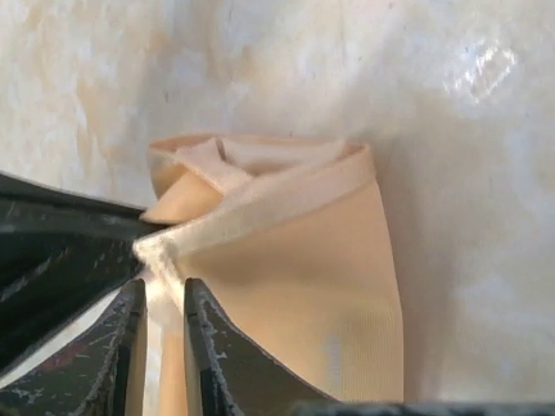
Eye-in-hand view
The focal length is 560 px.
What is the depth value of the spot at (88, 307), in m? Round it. ~0.17 metres.
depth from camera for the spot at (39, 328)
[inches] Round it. ~7 inches.
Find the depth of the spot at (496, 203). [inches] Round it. ~6 inches.
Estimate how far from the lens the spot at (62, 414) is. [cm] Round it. ~6 centimetres.
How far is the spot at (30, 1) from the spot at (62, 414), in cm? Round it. ~31 centimetres.
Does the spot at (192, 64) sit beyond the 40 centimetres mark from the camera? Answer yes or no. No.
